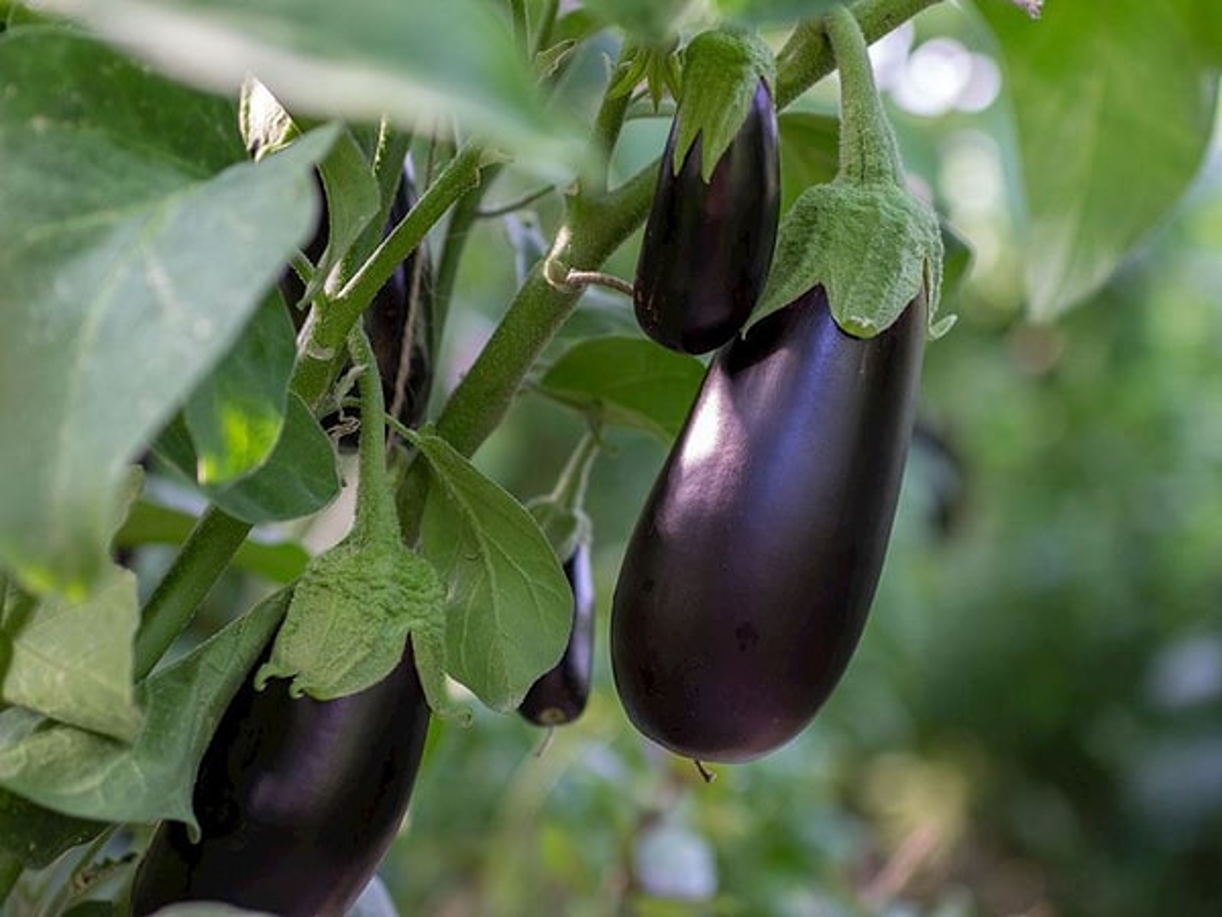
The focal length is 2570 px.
A string stretched from the broad green leaf at [491, 579] to the green calyx with spines at [365, 587] would measure 6.4 centimetres.
A straight line from the eggplant at [766, 534] to the point at [400, 763] would be 13.6 centimetres long.
The distance from the camera to the green calyx with spines at [365, 587] comes out to 79.1 centimetres.
From where the picture was taken, the broad green leaf at [491, 579] is about 84.4 centimetres away.
The distance between the lens and the eggplant at [766, 534] is 77.6 centimetres.
